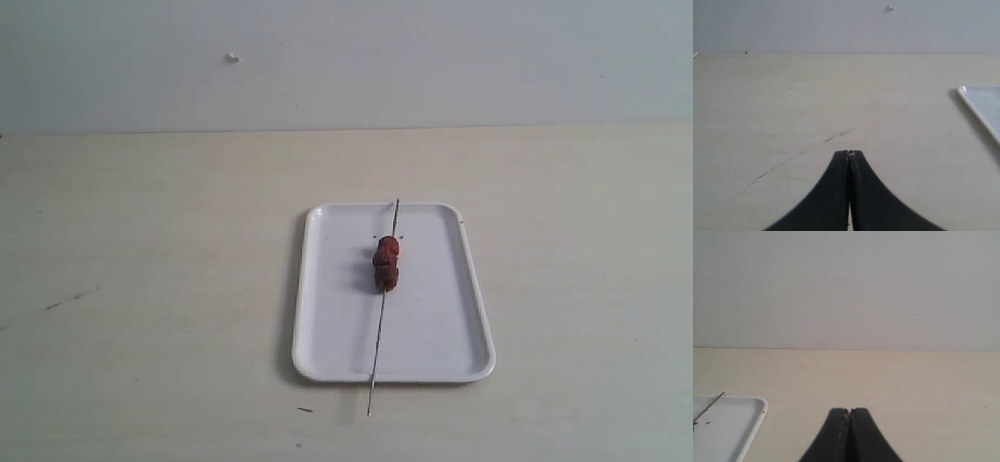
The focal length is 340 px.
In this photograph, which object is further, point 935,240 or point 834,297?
point 834,297

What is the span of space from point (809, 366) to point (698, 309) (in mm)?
263

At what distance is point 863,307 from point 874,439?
568 millimetres

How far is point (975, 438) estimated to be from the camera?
439mm

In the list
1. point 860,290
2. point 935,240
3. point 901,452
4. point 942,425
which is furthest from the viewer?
point 860,290

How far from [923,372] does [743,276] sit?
0.380 m

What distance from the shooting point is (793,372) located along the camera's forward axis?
0.589 meters

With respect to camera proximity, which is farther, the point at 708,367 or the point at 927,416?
the point at 708,367

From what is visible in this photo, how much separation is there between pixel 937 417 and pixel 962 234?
313mm

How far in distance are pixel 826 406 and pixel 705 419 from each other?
16.4 centimetres

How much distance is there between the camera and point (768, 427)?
1.474 ft

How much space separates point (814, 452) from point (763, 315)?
24.33 inches

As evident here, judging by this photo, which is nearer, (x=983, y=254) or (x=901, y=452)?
(x=901, y=452)

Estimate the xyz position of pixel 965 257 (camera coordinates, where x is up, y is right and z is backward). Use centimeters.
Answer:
(15.6, 20.8, -59.1)

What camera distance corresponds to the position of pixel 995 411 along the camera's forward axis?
49.2 cm

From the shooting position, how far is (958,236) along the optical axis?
22.64 inches

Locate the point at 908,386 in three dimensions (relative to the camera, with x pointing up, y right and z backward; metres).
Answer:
(-0.064, 0.102, -0.555)

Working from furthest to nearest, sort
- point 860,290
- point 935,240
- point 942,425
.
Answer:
point 860,290, point 935,240, point 942,425

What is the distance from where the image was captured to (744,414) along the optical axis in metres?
0.469

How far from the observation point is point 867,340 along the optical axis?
684 millimetres

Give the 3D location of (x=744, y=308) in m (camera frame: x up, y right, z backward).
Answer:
(0.076, -0.202, -0.673)

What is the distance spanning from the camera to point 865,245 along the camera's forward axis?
595mm

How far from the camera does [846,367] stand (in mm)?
611
